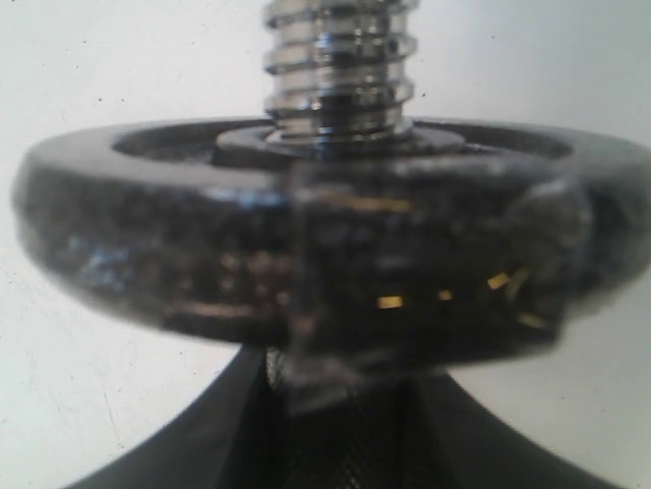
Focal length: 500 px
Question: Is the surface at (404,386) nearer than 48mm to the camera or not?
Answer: no

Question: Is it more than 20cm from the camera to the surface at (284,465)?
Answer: no

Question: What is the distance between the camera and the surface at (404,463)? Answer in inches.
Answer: 3.3in

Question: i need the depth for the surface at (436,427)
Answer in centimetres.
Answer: 7.3cm

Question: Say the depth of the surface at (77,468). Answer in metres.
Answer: 0.194m

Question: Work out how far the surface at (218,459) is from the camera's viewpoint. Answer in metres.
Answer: 0.065m

